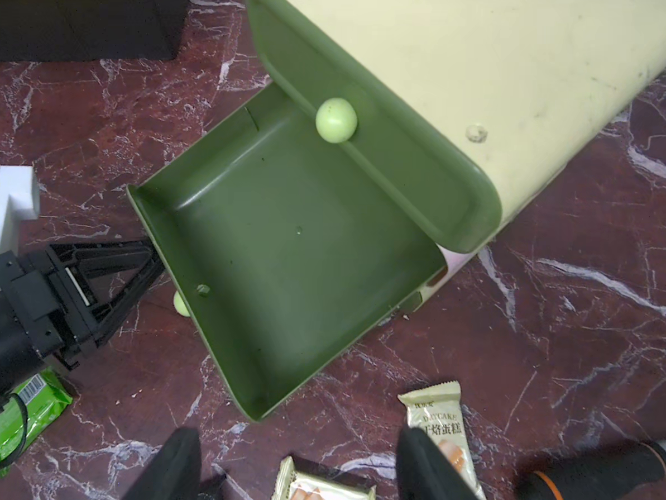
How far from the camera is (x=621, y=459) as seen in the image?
12.60 inches

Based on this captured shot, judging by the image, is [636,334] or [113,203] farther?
[113,203]

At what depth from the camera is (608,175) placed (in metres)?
0.437

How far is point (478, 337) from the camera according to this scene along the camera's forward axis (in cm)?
37.2

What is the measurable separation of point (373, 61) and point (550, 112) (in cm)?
8.4

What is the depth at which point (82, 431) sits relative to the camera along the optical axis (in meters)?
0.326

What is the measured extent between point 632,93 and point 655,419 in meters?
0.288

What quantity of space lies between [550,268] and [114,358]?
0.435 meters

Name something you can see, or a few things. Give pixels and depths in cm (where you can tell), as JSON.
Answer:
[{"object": "drawer knob", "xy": [181, 303]}, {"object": "pulled-out drawer", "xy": [278, 250], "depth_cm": 32.9}]

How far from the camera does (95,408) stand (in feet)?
1.093

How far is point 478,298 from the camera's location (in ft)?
1.262

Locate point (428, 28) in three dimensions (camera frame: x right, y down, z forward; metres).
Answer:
(0.047, -0.105, 0.192)

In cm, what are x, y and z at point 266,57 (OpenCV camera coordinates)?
(-4.5, -12.0, 24.2)

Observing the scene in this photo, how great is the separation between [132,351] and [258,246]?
160 mm

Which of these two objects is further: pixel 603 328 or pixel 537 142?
pixel 603 328

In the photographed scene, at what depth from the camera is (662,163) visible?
17.49 inches

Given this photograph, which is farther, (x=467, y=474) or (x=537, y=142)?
(x=467, y=474)

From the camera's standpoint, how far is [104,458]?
1.051ft
